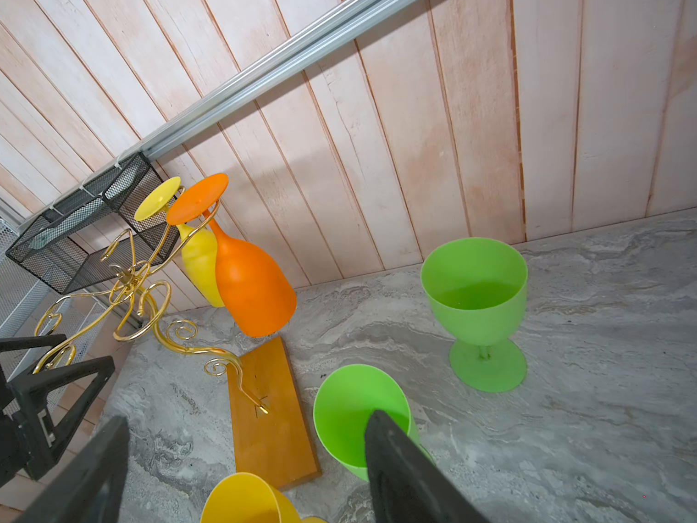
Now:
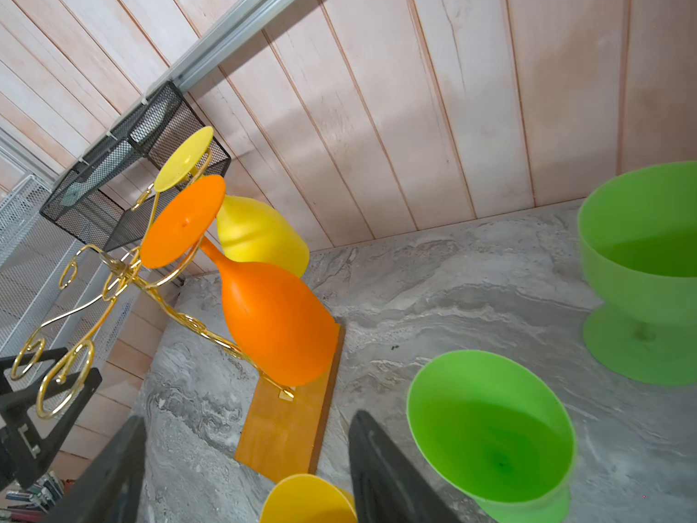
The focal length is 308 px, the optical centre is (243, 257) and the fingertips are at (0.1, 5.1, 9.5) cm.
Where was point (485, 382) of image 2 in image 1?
[370, 391]
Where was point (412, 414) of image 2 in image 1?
[318, 423]
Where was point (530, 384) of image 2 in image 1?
[392, 387]
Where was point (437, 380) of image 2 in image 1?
[335, 392]
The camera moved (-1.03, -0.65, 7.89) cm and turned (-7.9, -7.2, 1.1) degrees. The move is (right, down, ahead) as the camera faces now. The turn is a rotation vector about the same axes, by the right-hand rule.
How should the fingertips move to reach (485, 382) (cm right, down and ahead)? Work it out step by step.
Match in image 1: (370, 391)
Lens distortion: small
With the camera's turn undone = (370, 391) rotated by (7.9, 7.2, -1.1) degrees = (413, 347)
Parallax in x = 413 − 485 = -72 px
Pixels from centre = 413 − 243 = 170 px
Depth = (focal length × move right − pixels from centre × move ahead) ÷ parallax = (308 × (-1.03) − 170 × 7.89) ÷ (-72) = (-317.24 − 1341.3) ÷ (-72) = -1658.54 ÷ (-72) = 23.0 cm
Right of the camera ≈ 18.2 cm
Down from the camera ≈ 8.8 cm
From the fingertips = (right, down, depth) − fingertips = (18.2, 8.8, 23.0) − (0.1, 5.1, 9.5) = (18.1, 3.7, 13.5) cm
Would the fingertips close on that exact spot? no
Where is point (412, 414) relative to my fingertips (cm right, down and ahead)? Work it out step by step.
Match in image 1: (318, 423)
Lens distortion: small
With the camera's turn undone = (318, 423) rotated by (7.9, 7.2, -1.1) degrees = (357, 375)
Parallax in x = 357 − 412 = -55 px
Pixels from centre = 357 − 243 = 114 px
Depth = (focal length × move right − pixels from centre × move ahead) ÷ parallax = (308 × (-1.03) − 114 × 7.89) ÷ (-55) = (-317.24 − 899.46) ÷ (-55) = -1216.7 ÷ (-55) = 22.1 cm
Right of the camera ≈ 12.1 cm
Down from the camera ≈ 10.6 cm
From the fingertips = (right, down, depth) − fingertips = (12.1, 10.6, 22.1) − (0.1, 5.1, 9.5) = (12.0, 5.5, 12.6) cm
Would the fingertips close on that exact spot? no
